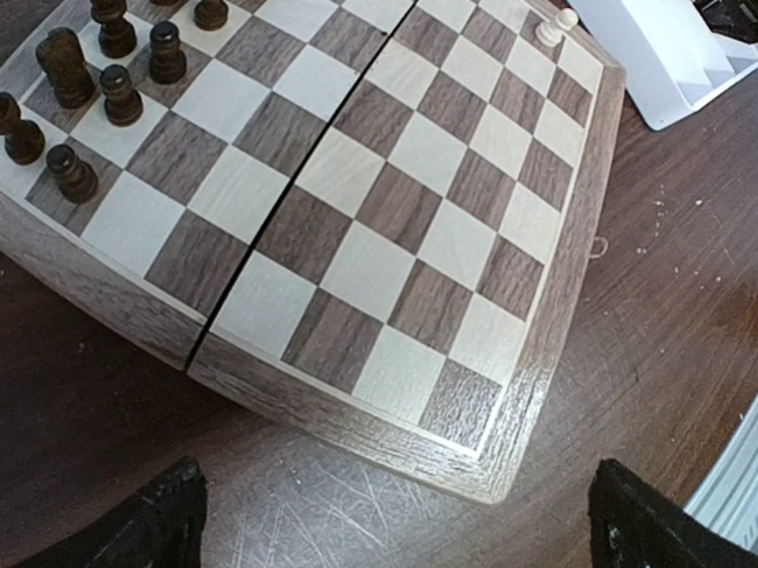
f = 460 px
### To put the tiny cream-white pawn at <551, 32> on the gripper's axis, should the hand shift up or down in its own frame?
up

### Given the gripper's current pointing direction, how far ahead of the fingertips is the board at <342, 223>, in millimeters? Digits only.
104

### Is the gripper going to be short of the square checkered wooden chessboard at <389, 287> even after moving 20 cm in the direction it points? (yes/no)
no

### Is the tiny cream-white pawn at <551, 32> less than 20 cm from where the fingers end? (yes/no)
no

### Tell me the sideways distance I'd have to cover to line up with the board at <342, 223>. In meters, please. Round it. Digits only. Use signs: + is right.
-0.02

